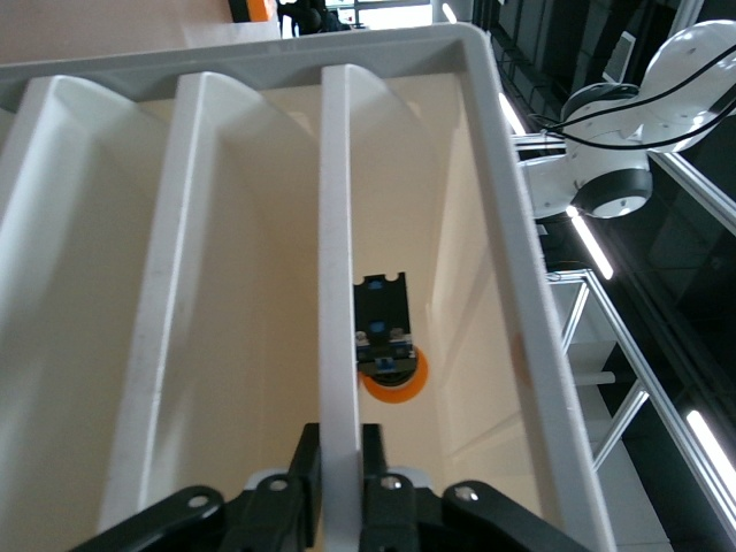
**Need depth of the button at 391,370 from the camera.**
That's 8.6 inches.

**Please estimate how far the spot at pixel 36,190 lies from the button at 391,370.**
It's about 6.9 inches.

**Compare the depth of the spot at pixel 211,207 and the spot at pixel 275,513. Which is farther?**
The spot at pixel 211,207 is farther.

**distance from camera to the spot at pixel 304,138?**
The camera is 9.3 inches from the spot at pixel 304,138.

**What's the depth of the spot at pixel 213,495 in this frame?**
Close to 4.4 inches.

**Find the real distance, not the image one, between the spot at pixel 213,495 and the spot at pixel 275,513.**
0.8 inches or so.

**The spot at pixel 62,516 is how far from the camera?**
It's roughly 6.7 inches from the lens.

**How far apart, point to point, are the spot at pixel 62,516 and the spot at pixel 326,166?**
It's about 6.7 inches.

